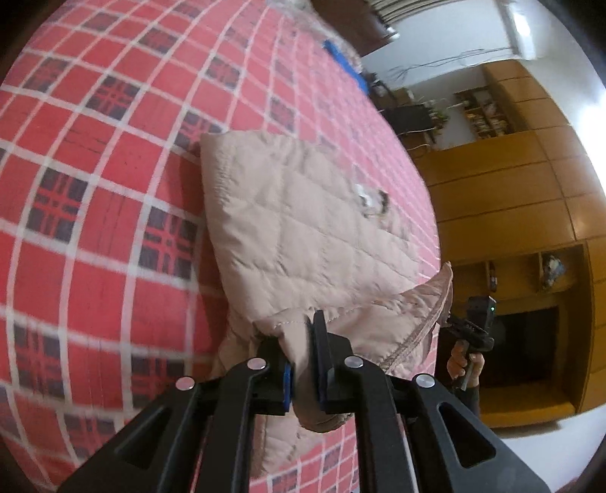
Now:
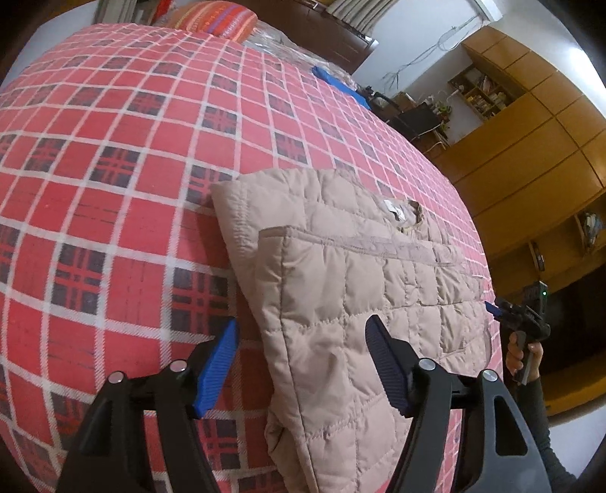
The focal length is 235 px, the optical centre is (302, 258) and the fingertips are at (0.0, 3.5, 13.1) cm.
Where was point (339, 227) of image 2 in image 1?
[309, 199]
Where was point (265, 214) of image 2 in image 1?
[247, 172]
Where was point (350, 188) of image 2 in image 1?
[328, 165]
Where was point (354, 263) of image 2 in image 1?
[315, 236]
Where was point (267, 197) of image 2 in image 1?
[251, 156]
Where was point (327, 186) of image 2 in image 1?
[308, 158]
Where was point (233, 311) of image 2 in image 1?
[197, 257]
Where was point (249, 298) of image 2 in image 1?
[217, 248]
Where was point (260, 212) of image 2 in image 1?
[243, 170]
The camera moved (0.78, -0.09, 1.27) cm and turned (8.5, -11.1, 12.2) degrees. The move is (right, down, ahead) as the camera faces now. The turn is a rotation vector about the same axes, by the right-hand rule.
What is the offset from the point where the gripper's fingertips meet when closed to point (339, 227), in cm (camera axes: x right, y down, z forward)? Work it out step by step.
Same point in image 1: (309, 199)
Lens distortion: small
With the camera's turn undone = (309, 199) rotated by (-8.5, 11.1, -12.2) degrees = (345, 229)
Disparity in x = 345 − 339 = 6 px, too small to triangulate
Depth ≈ 20.0 cm
Right of the camera = (x − centre x) × depth / focal length = (339 − 302) × 20.0 / 235 = 3.1 cm
Down from the camera = (y − centre y) × depth / focal length = (227 − 258) × 20.0 / 235 = -2.6 cm
From the fingertips = (right, down, depth) − fingertips = (3.1, -2.6, 20.0) − (0.0, 3.5, 13.1) = (3.1, -6.1, 6.9) cm
Between the fingers? no
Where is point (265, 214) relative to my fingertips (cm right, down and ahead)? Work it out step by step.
Same point in image 1: (247, 172)
Lens distortion: too large to triangulate
Depth ≈ 16.9 cm
Right of the camera = (x − centre x) × depth / focal length = (265 − 302) × 16.9 / 235 = -2.7 cm
Down from the camera = (y − centre y) × depth / focal length = (214 − 258) × 16.9 / 235 = -3.2 cm
From the fingertips = (right, down, depth) − fingertips = (-2.7, -3.2, 16.9) − (0.0, 3.5, 13.1) = (-2.7, -6.7, 3.8) cm
Between the fingers? no
